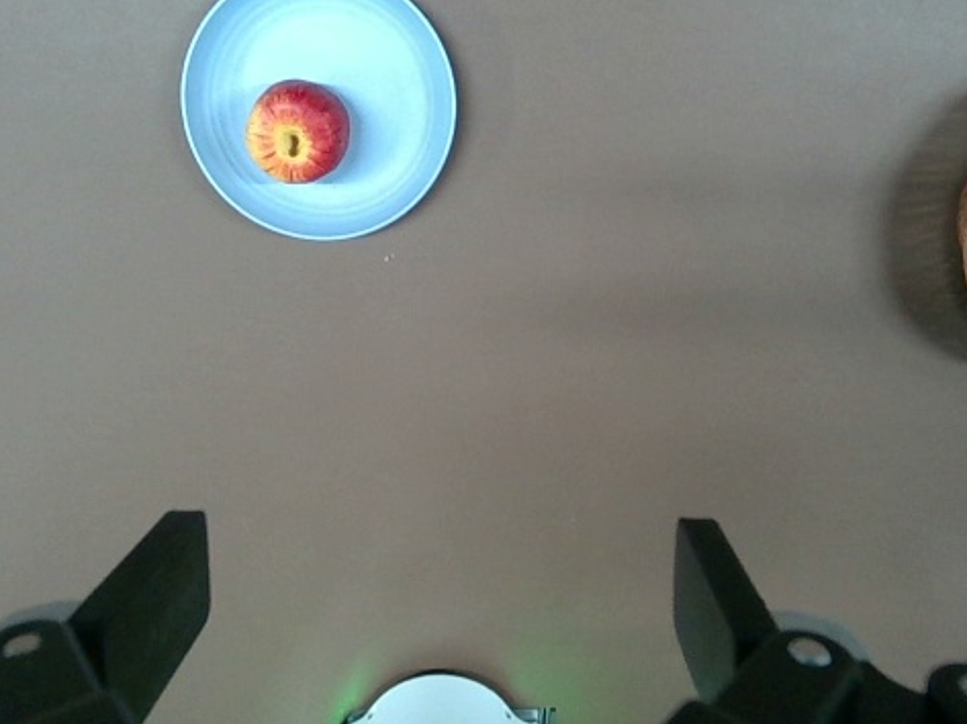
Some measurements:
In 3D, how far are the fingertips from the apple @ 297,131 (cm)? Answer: Something like 41.9 cm.
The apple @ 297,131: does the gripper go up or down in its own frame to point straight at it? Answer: Go up.
